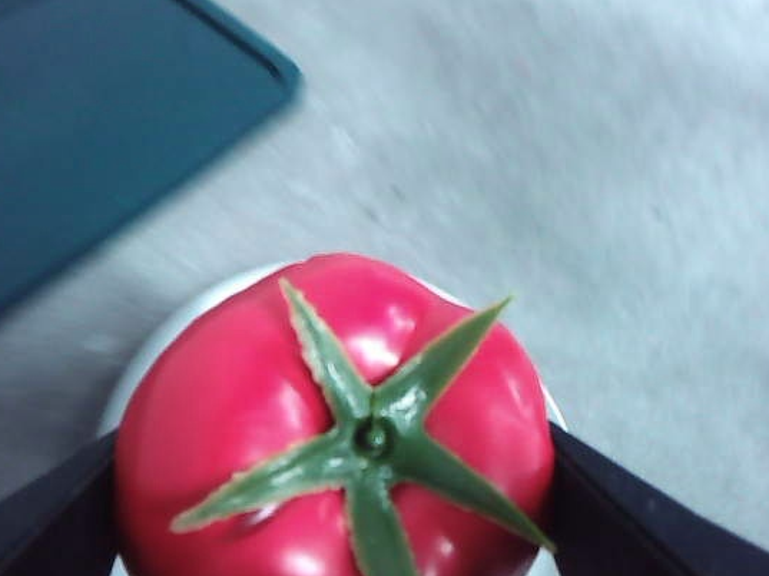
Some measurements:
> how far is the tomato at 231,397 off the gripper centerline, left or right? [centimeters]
1.8 cm to the left
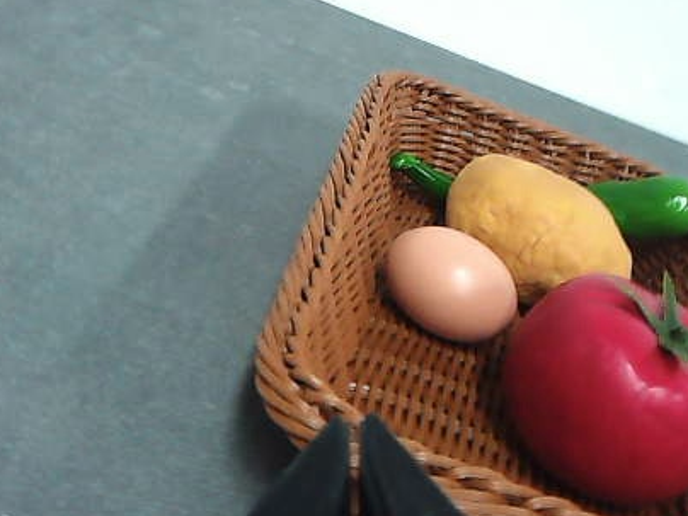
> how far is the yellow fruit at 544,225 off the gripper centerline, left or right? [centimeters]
8.3 cm to the right
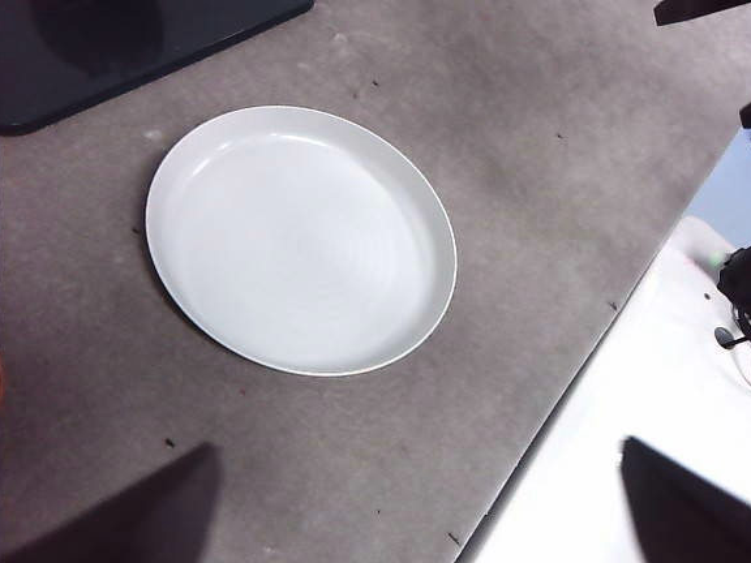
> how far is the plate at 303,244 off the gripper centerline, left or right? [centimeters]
7.5 cm to the left
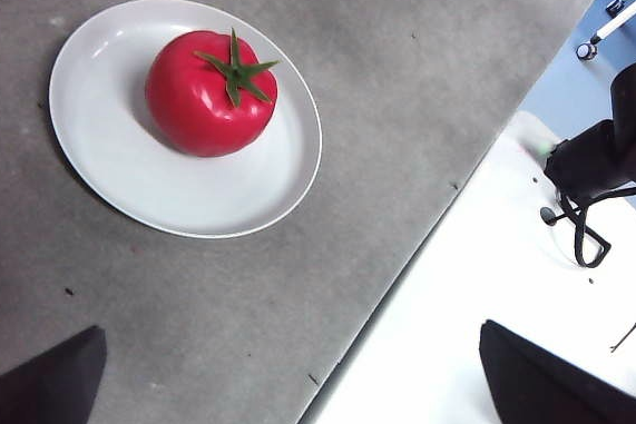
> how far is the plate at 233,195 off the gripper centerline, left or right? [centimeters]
4.4 cm to the left
